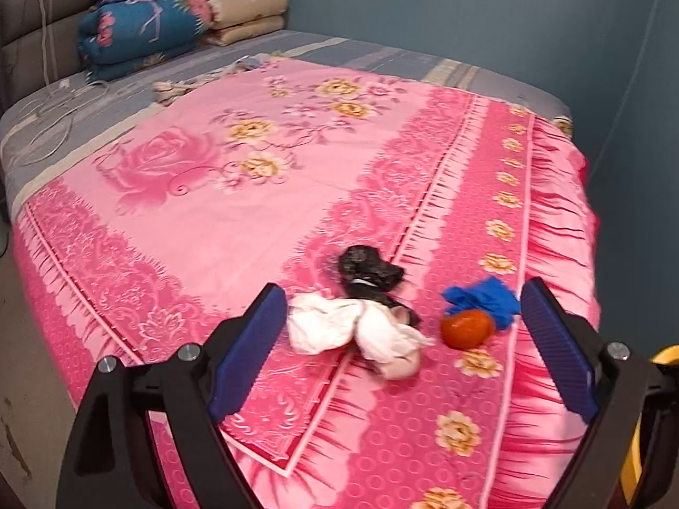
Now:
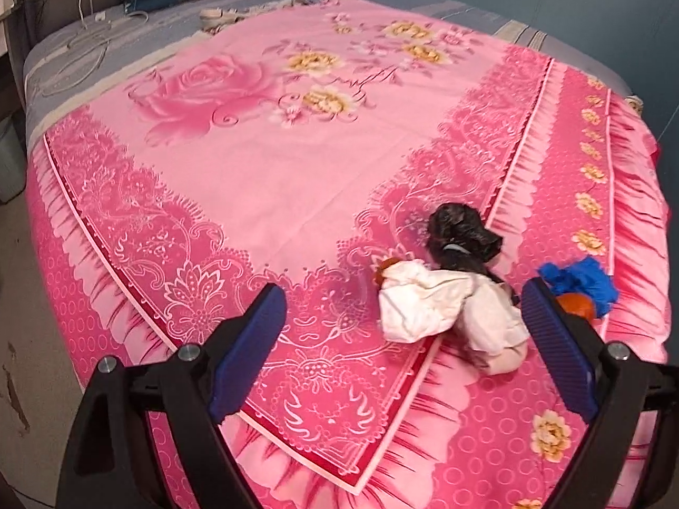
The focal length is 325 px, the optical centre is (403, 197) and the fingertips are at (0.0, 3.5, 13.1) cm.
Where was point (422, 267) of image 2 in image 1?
[319, 297]
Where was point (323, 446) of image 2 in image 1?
[260, 438]
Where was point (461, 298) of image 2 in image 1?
[352, 319]
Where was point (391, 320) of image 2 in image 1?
[296, 338]
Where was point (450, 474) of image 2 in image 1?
[363, 462]
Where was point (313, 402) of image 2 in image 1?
[252, 406]
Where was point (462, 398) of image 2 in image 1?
[369, 401]
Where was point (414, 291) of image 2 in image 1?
[315, 316]
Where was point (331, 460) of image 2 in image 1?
[266, 449]
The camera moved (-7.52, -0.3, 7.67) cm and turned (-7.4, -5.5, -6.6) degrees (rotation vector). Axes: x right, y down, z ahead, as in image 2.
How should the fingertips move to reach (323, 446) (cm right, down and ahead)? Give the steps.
In image 1: (260, 438)
Lens distortion: too large to triangulate
Depth ≈ 18.0 cm
Right of the camera ≈ -5.8 cm
Down from the camera ≈ 18.1 cm
From the fingertips = (right, down, depth) − fingertips = (-5.8, 18.1, 18.0) − (0.0, 3.5, 13.1) = (-5.8, 14.6, 4.9) cm
Would closing now pinch that exact spot? no
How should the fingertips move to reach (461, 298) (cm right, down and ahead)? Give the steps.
In image 1: (352, 319)
Lens distortion: too large to triangulate
Depth ≈ 23.6 cm
Right of the camera ≈ 4.5 cm
Down from the camera ≈ 7.7 cm
From the fingertips = (right, down, depth) − fingertips = (4.5, 7.7, 23.6) − (0.0, 3.5, 13.1) = (4.5, 4.2, 10.5) cm
Would closing now pinch that exact spot? no
